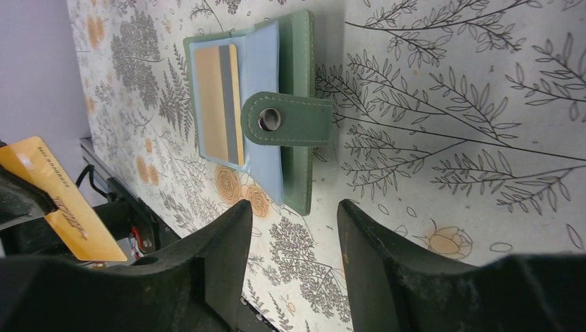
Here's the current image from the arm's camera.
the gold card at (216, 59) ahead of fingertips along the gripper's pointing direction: 12 centimeters.
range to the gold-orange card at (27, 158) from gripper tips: 15 centimeters.
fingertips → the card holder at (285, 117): 5 centimeters.
